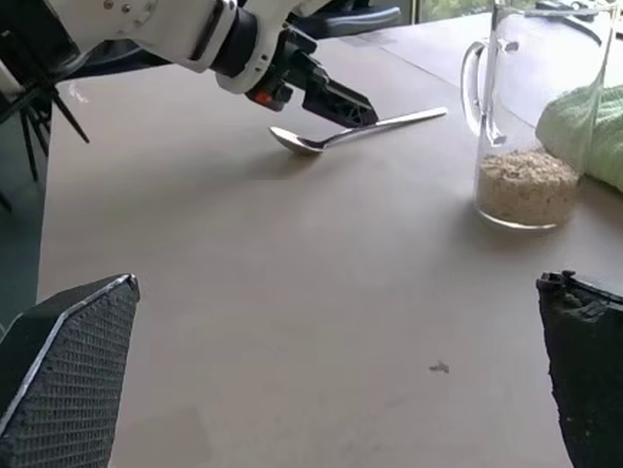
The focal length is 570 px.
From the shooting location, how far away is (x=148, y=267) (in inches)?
13.03

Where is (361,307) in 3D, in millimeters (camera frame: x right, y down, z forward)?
(26, 38, 296)

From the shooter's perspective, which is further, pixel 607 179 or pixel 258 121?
pixel 258 121

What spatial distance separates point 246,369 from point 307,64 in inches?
9.98

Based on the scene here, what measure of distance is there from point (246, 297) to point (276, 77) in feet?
0.618

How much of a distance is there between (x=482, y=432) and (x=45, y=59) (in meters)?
0.307

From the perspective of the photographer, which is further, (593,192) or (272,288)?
(593,192)

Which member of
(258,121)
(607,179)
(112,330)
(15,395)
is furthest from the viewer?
(258,121)

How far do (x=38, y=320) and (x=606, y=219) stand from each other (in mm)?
360

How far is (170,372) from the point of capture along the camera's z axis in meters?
0.260

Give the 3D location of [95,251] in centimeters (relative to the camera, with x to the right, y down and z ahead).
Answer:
(-13.2, 1.1, 34.5)

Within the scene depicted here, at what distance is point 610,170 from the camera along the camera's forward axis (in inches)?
13.80

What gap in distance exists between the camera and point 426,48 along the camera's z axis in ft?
2.358

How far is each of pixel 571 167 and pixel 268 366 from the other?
0.213 meters

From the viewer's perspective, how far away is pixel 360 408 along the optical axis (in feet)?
0.784

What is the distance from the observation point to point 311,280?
317mm

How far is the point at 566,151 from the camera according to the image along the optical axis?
1.096 feet

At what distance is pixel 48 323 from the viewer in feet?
0.239

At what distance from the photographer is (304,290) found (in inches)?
12.19

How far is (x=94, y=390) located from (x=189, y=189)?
0.345 metres

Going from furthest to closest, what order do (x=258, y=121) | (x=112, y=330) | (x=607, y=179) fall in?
(x=258, y=121)
(x=607, y=179)
(x=112, y=330)

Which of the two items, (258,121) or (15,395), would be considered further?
(258,121)

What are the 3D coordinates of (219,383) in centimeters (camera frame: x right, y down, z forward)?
(-4.1, 6.7, 25.3)
